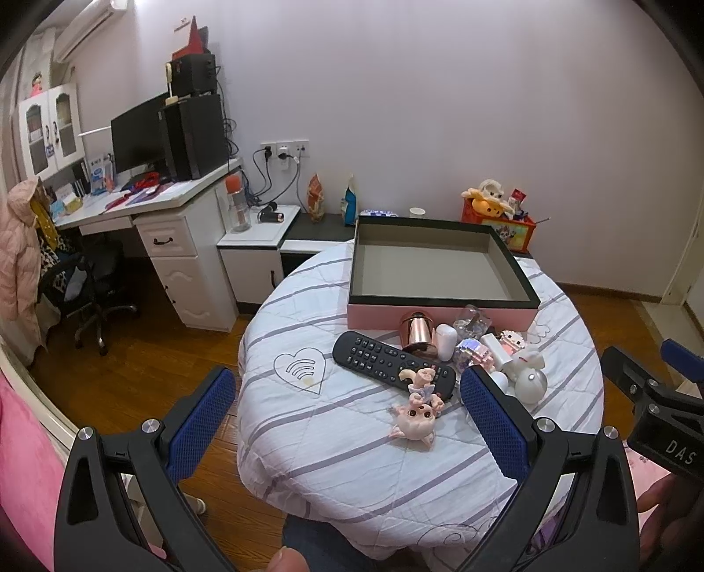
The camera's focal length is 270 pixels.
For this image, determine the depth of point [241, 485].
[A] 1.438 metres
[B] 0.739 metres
B
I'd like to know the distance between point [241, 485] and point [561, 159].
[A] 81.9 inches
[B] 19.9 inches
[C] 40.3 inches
A
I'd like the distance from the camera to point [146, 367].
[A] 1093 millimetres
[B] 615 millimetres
A
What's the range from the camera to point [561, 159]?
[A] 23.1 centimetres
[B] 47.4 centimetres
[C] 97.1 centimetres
C
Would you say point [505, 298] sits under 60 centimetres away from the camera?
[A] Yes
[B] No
A
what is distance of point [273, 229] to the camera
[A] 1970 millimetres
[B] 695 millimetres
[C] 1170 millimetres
C
